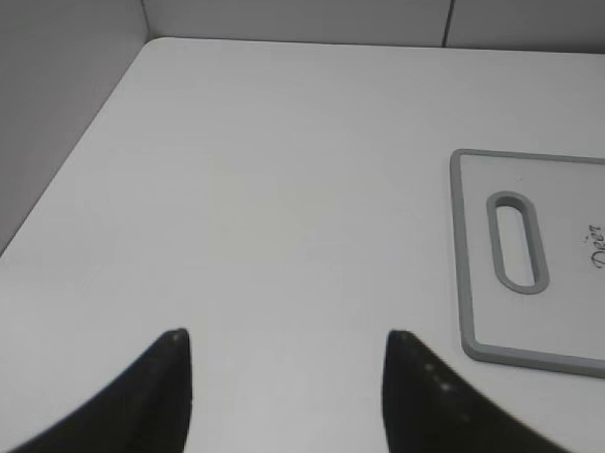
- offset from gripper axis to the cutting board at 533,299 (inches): 7.5 right; 4.4 down
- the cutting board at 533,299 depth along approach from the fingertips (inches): 9.7
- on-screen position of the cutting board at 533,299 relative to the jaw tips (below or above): above
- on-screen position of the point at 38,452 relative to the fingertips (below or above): below
